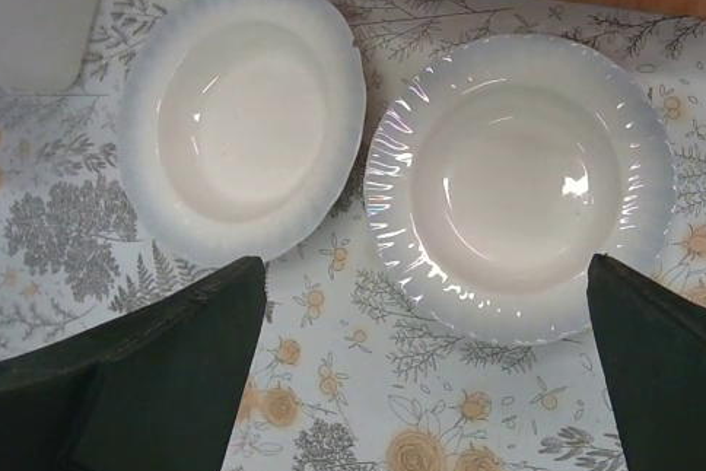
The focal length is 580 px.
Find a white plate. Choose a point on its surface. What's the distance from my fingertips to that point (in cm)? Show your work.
Where the fingertips would meet: at (425, 269), depth: about 14.9 cm
White plate: at (520, 161), depth: about 36.0 cm
Forward = object depth - fingertip depth = 36.0 - 14.9 = 21.1 cm
Right of the fingertips: about 5.7 cm
Down from the fingertips: about -4.1 cm
Straight-line distance = sqrt(forward^2 + right^2 + down^2) = sqrt(21.1^2 + 5.7^2 + (-4.1)^2) = 22.2 cm
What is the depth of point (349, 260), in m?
0.401
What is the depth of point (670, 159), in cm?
30.7
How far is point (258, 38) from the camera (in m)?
0.431
